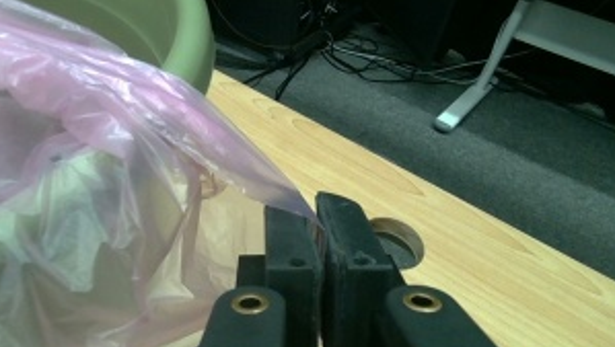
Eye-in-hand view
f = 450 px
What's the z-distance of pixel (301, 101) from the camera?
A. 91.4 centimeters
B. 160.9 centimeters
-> B.
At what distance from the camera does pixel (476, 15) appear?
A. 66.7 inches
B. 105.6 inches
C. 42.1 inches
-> A.
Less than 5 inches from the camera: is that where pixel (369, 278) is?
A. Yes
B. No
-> A.
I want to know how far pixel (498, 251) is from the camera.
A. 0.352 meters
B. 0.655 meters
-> A.
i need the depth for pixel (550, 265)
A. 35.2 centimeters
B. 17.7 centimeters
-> A.
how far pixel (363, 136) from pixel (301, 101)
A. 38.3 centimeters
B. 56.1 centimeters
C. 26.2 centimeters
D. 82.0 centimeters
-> C.
